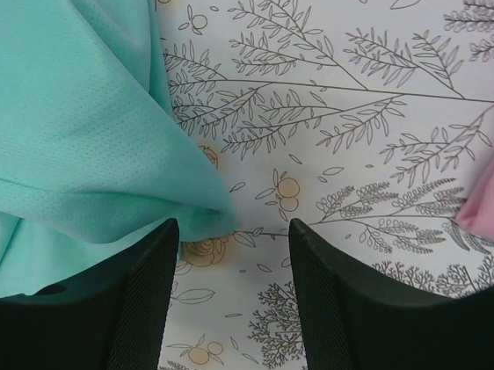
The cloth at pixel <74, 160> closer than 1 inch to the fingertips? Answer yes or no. No.
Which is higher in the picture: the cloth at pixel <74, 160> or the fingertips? The cloth at pixel <74, 160>.
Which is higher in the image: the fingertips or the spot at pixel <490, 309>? The fingertips.
